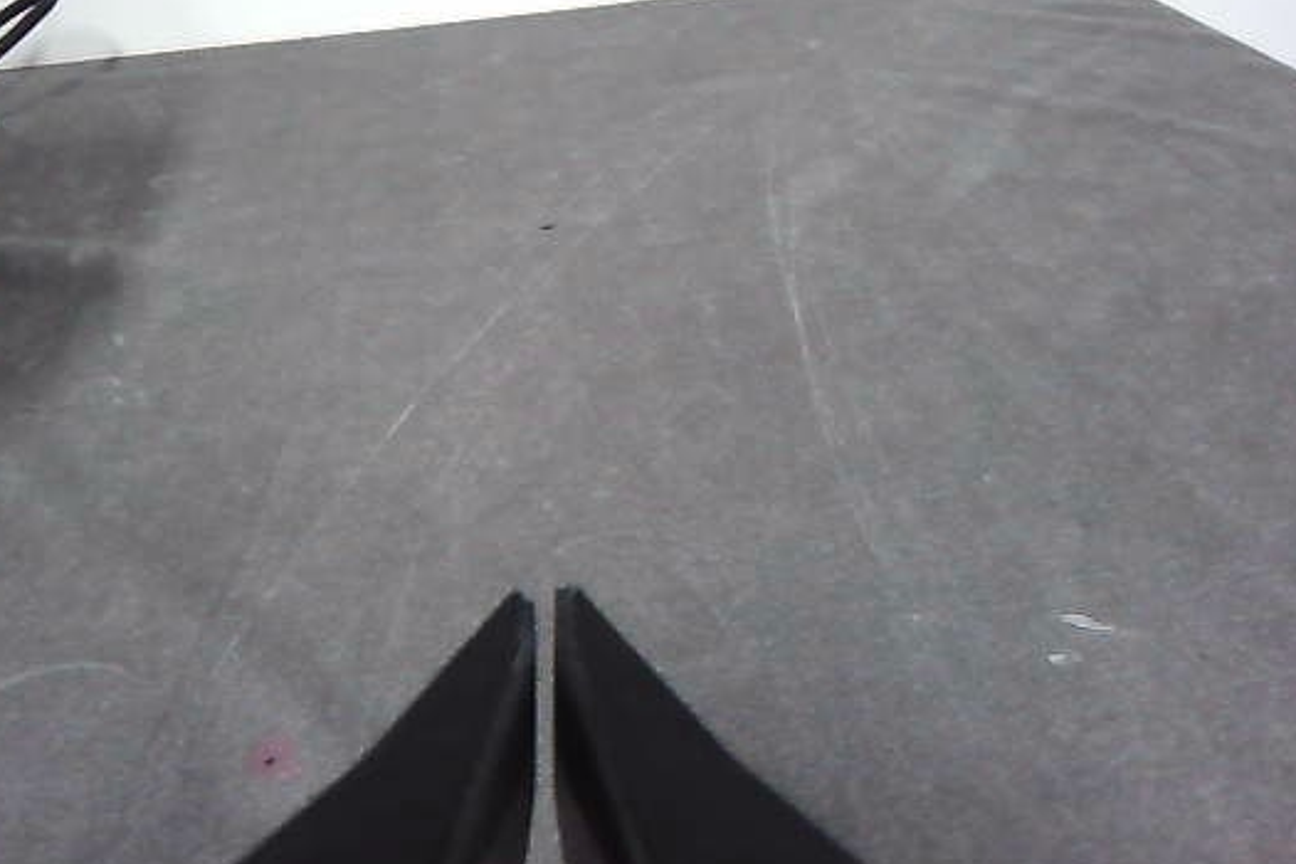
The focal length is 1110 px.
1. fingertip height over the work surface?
I'd estimate 4.6 inches.
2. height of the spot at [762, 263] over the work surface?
It's 0.0 inches up.
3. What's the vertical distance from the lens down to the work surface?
The camera is at 8.3 inches.
